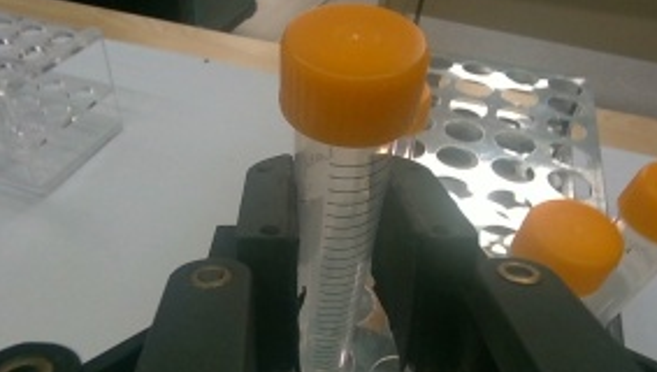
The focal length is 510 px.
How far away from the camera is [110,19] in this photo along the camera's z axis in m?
0.537

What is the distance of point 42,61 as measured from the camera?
0.885ft

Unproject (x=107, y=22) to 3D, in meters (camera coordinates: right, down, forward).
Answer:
(-0.237, -0.175, 0.533)

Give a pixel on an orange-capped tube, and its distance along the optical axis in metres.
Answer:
(344,205), 0.079 metres

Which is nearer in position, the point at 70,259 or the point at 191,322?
the point at 191,322

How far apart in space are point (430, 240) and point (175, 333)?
3.9 centimetres

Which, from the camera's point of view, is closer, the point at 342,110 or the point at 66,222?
the point at 342,110

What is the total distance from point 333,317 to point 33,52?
0.269 metres

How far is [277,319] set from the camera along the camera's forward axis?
79mm

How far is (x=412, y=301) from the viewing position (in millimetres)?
79

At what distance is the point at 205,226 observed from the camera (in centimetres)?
28.3

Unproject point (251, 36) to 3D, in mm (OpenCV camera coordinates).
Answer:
(-318, -615, 2085)

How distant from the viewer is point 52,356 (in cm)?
5.7

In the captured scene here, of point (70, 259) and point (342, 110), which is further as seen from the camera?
point (70, 259)

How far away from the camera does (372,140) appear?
0.218ft

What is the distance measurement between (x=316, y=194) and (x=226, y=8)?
190.6 cm

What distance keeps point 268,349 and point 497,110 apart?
21.7 cm

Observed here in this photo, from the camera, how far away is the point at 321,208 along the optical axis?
80 mm
